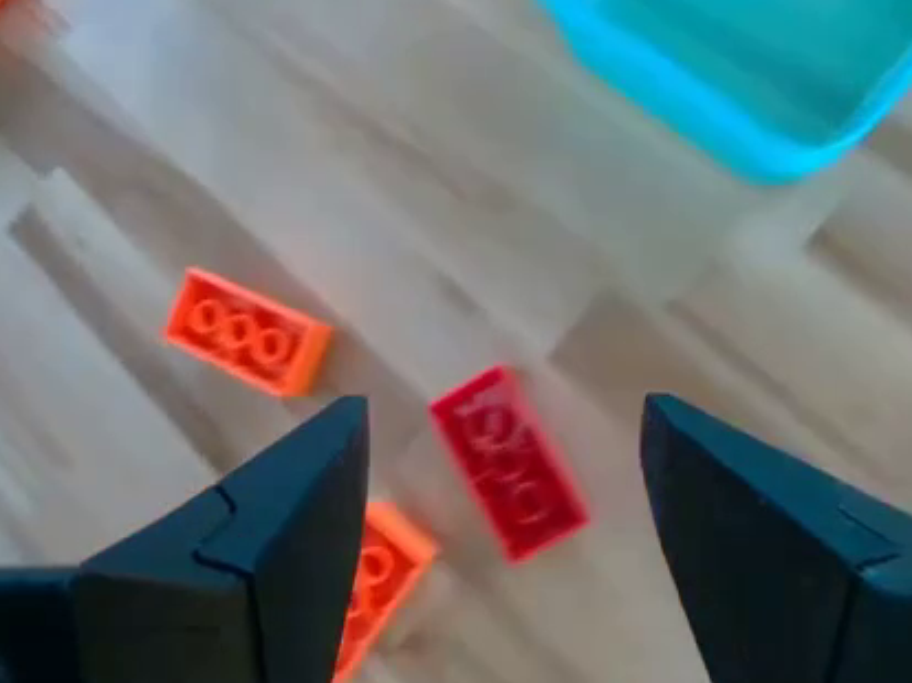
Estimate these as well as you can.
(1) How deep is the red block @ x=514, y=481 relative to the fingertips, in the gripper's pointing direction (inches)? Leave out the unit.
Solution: 4.8
